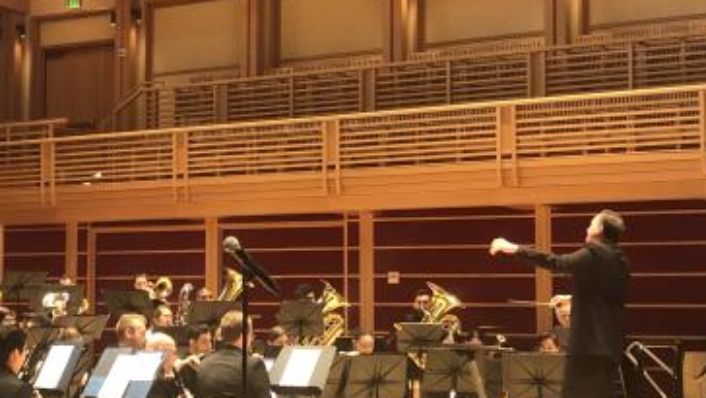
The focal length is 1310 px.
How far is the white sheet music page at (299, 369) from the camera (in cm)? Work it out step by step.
Endpoints: (280, 353), (321, 353)
Physical size ≈ 26.9 cm
Apparent size = 321 − 280 = 41 px
Depth = focal length × physical size ÷ apparent size = 1310 × 26.9 ÷ 41 = 859.5 cm
